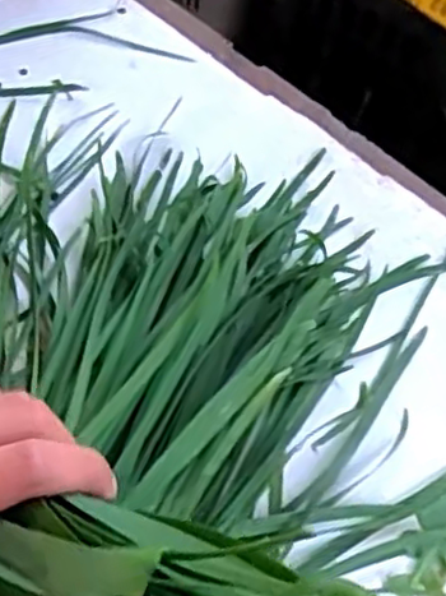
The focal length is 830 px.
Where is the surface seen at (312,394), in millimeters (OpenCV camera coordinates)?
(51, 55, 496)

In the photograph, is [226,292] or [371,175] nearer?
[226,292]

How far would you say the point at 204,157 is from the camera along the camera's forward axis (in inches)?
22.14

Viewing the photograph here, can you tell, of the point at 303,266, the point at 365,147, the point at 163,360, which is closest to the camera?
the point at 163,360

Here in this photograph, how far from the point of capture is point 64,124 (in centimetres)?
56.8

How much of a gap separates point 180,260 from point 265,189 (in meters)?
0.094

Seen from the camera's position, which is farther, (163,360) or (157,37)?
(157,37)

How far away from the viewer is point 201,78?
60.7cm

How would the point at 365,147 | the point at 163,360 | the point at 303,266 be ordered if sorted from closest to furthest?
1. the point at 163,360
2. the point at 303,266
3. the point at 365,147

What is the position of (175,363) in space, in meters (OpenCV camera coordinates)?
(-0.027, 0.034, 0.458)

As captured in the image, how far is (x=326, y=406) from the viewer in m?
0.495

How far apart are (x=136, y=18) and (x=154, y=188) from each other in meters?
0.168

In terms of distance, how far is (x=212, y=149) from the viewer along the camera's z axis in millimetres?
566

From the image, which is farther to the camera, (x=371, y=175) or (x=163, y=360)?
(x=371, y=175)

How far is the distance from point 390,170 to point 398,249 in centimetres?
7.2

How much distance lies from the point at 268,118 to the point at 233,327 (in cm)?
18.1

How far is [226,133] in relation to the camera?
1.890 ft

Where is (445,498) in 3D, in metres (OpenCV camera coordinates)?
(0.118, 0.105, 0.473)

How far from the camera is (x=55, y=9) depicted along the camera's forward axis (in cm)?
61.8

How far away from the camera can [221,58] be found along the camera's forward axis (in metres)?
0.630

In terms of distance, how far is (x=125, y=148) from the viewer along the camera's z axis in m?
0.573

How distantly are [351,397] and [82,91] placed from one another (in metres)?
0.284

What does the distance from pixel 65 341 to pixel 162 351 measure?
0.184 ft
